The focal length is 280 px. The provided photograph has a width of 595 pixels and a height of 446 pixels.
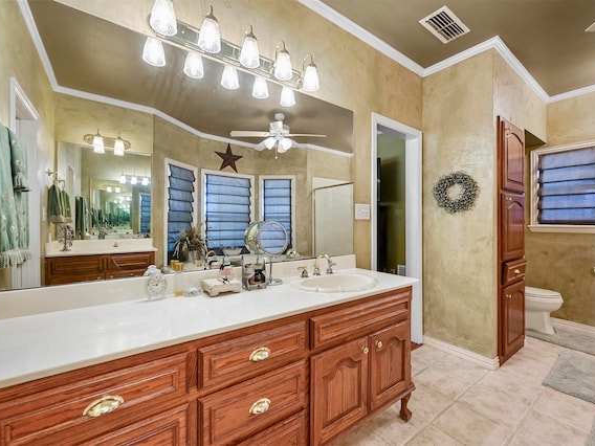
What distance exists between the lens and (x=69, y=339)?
34.1 inches

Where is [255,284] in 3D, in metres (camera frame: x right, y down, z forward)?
(-0.22, 0.32, 1.49)

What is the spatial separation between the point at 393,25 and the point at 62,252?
2546 millimetres

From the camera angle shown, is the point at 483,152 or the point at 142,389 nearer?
the point at 142,389

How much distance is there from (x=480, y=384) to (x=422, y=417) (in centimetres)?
66

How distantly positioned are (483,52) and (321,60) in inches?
56.6

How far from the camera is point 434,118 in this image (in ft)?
8.71

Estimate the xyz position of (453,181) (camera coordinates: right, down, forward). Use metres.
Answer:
(1.41, -0.37, 2.48)

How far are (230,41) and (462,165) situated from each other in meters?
2.08

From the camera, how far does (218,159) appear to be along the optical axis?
5.25 ft

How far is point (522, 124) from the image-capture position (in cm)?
271

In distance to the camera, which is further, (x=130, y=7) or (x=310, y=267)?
(x=310, y=267)

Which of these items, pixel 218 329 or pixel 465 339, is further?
pixel 465 339

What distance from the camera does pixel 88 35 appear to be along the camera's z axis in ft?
4.04

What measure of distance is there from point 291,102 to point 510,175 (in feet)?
6.54

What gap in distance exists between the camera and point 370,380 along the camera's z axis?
146 cm

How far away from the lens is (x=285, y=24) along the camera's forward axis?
1.82 meters

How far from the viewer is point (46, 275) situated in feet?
3.86

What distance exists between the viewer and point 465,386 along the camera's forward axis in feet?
6.64

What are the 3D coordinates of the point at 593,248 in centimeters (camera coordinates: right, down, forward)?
(319, 28, 290)

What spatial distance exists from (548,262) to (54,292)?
4.45 m

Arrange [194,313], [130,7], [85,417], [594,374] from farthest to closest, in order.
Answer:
[594,374] > [130,7] > [194,313] > [85,417]

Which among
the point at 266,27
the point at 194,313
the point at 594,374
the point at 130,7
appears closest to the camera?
the point at 194,313
